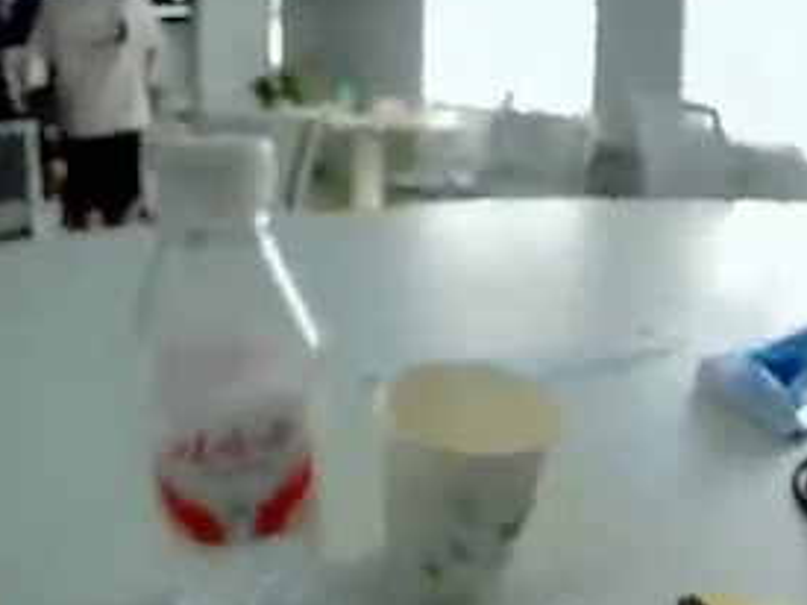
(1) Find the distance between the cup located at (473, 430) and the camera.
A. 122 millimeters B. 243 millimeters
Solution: B.
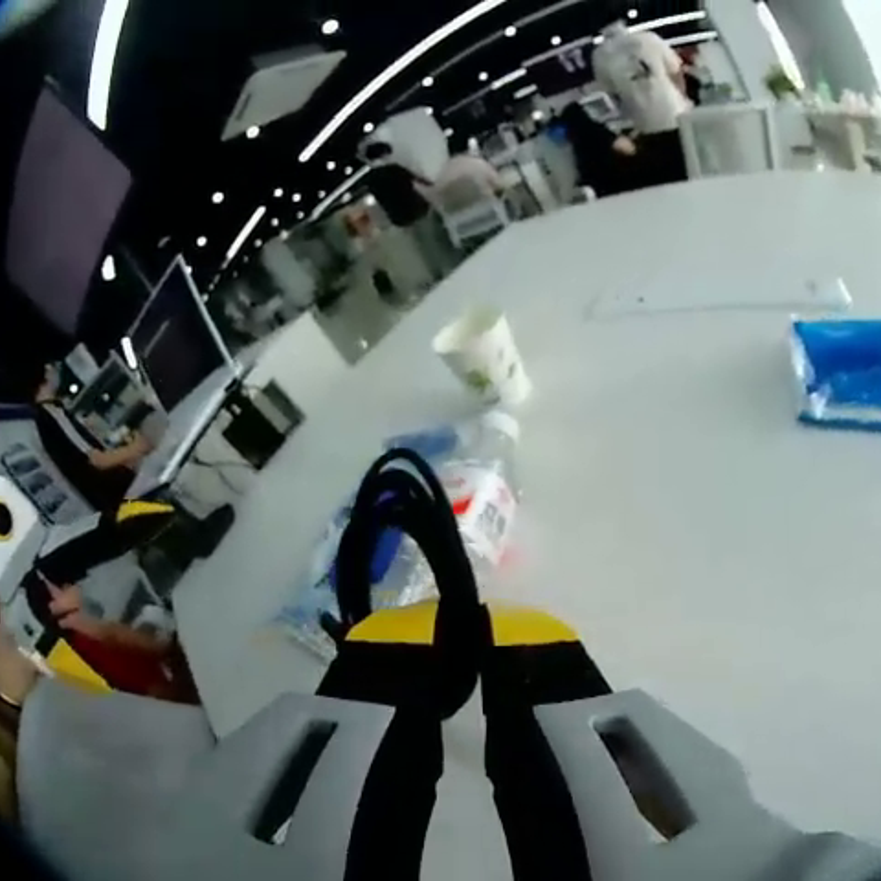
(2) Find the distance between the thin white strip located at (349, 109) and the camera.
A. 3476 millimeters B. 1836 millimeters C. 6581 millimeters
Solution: A.
